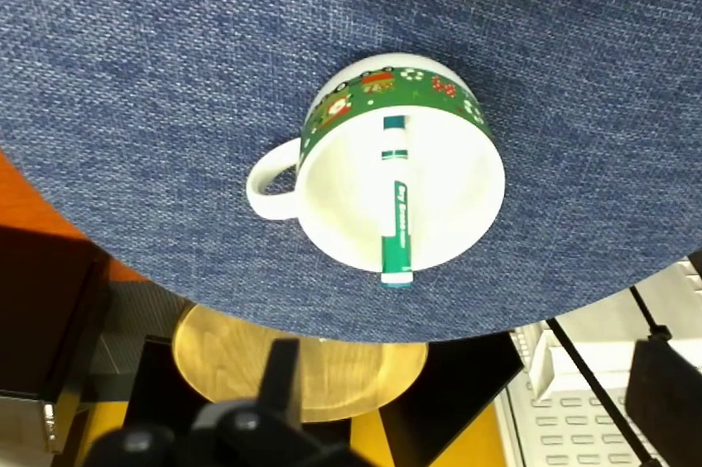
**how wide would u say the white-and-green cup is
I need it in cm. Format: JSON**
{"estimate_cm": 13.0}

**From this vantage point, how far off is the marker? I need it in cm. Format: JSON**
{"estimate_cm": 37.3}

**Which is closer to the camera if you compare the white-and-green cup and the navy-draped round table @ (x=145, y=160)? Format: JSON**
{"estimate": "white-and-green cup"}

